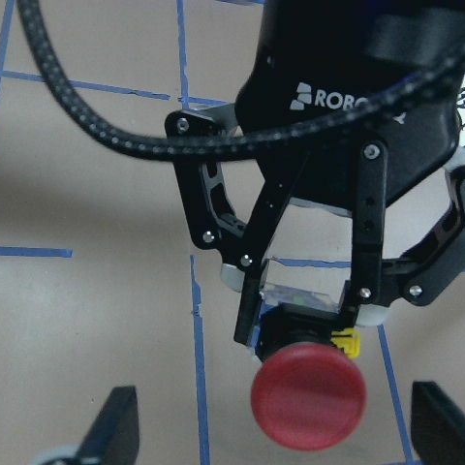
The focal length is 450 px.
<question>Quick one: fingertip distance to the red cap?</question>
<answer>0.6 inches in a straight line.</answer>
